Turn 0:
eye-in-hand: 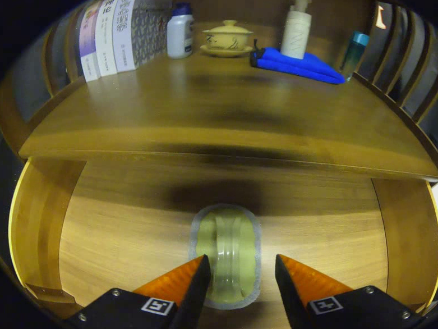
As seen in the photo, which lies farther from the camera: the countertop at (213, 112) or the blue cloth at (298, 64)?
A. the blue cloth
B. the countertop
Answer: A.
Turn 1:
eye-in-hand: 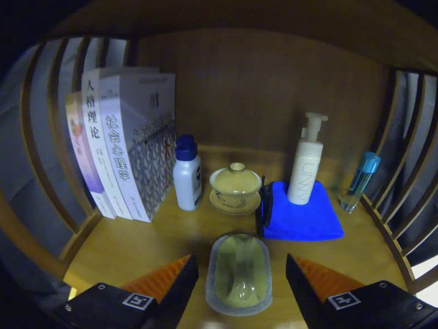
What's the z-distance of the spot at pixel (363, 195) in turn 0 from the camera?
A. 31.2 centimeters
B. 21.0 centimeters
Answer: B.
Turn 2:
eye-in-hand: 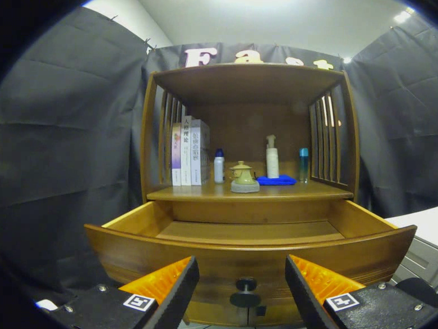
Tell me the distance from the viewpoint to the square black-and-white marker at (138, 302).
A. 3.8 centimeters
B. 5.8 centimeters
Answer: B.
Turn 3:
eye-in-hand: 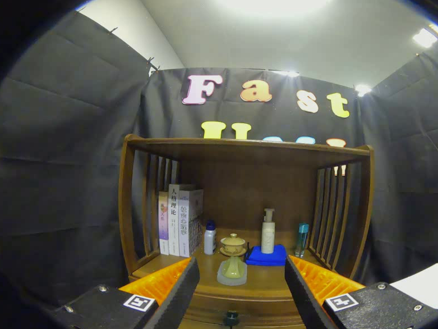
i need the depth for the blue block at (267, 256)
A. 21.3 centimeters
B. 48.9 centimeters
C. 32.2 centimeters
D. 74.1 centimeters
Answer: B.
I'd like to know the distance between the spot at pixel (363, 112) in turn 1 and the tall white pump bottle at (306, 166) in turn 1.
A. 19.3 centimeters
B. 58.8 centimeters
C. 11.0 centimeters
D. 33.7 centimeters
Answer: A.
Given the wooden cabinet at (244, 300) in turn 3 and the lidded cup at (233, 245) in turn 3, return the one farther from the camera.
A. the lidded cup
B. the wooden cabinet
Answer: A.
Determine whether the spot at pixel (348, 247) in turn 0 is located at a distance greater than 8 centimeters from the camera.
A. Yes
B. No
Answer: A.
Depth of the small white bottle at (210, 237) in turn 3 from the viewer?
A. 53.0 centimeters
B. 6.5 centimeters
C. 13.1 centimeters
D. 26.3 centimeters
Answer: A.
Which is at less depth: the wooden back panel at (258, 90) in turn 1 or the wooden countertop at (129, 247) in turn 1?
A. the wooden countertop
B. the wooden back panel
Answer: A.
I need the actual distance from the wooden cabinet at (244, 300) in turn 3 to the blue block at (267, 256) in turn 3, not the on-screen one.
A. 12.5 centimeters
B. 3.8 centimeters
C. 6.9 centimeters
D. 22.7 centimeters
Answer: D.
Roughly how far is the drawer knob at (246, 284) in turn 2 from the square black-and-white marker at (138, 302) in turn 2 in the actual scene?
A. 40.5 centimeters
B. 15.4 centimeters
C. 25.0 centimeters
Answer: B.
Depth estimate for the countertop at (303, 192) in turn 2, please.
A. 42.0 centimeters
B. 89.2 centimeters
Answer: A.
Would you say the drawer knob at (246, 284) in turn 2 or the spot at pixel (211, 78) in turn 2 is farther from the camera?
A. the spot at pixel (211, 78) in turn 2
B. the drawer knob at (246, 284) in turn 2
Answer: A.
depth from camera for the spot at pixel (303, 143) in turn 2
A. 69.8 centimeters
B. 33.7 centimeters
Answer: A.
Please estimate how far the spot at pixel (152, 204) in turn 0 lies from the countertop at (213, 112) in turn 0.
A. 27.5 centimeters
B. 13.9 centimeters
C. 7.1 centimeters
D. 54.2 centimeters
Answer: B.
